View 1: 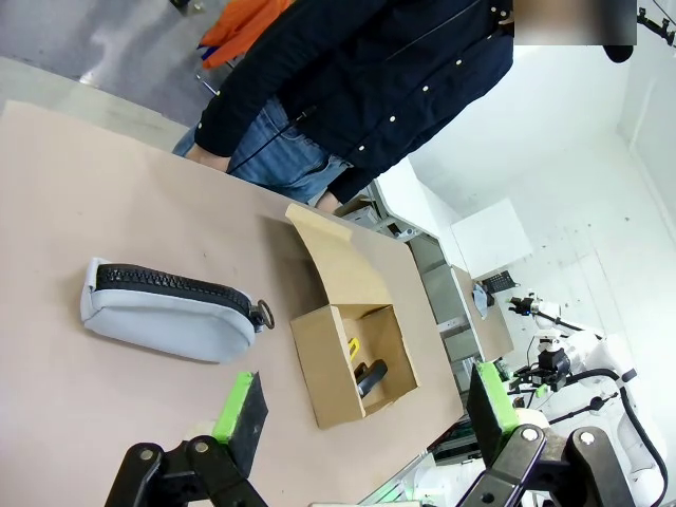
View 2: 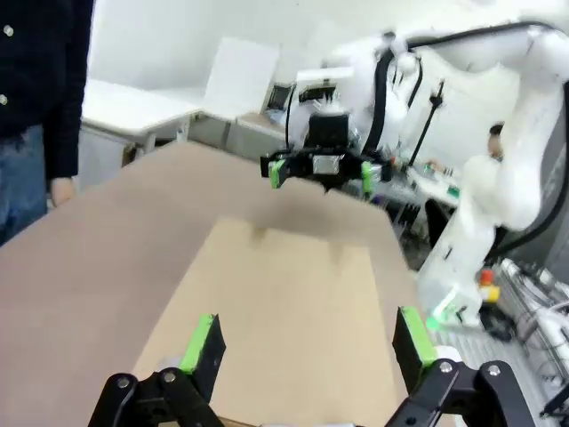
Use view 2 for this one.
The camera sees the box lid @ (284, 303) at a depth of 0.273 m.
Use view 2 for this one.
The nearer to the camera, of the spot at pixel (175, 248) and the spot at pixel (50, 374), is the spot at pixel (50, 374).
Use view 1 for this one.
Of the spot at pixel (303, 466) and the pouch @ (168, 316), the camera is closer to the pouch @ (168, 316).
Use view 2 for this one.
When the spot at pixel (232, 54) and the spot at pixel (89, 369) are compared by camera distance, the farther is the spot at pixel (232, 54).
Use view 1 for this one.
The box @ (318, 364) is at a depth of 0.586 m.
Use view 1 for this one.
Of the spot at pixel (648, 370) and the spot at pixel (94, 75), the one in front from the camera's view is the spot at pixel (94, 75).
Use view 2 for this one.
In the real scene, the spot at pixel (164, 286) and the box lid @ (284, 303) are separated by 0.165 m, point to point.
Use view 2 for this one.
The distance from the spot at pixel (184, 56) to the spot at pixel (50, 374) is 2.667 m.
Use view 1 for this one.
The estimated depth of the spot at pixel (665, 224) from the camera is 2.482 m.
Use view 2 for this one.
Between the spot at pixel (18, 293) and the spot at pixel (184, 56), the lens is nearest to the spot at pixel (18, 293).
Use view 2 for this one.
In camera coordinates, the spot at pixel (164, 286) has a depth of 0.355 m.
